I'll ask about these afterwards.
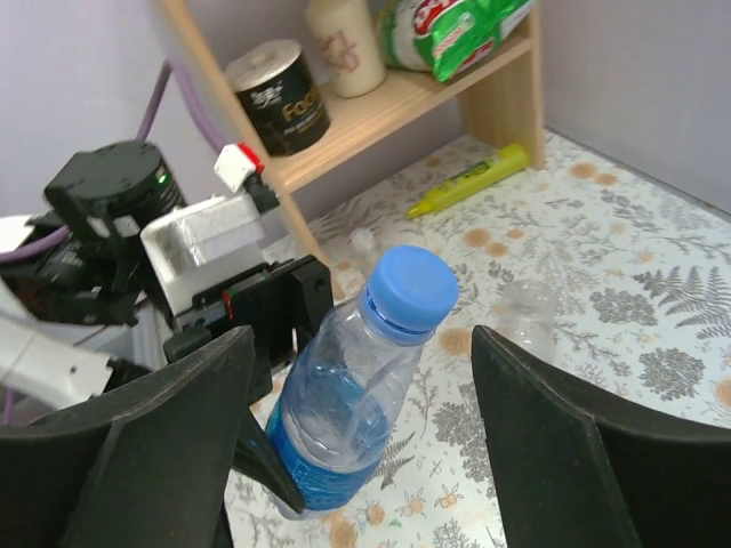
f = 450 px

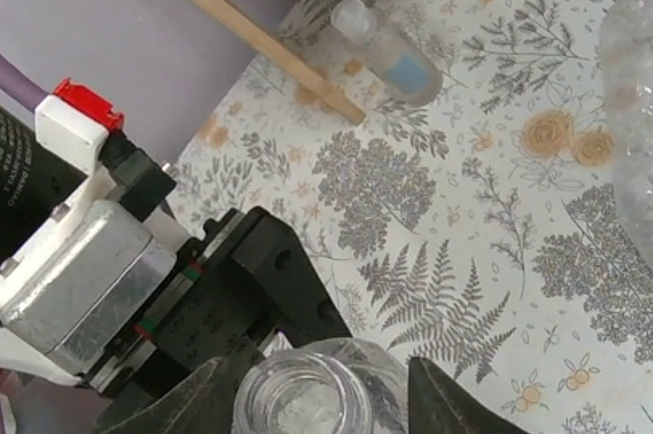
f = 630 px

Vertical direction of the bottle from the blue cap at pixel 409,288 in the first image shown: down
